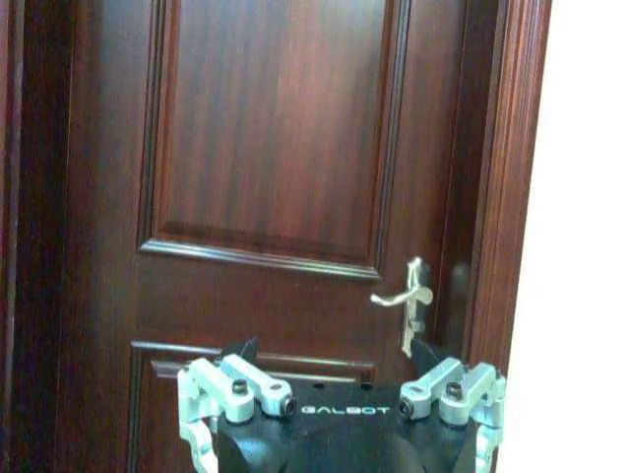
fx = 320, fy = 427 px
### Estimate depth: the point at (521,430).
0.565 m.

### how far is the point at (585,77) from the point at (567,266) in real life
0.245 m.

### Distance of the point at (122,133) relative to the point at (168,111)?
0.079 m.

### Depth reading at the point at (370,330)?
0.609 m.

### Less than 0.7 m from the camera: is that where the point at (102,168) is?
Yes.

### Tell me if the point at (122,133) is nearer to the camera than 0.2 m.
No.

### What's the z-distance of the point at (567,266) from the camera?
0.562 m.

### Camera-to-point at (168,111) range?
0.547 m.

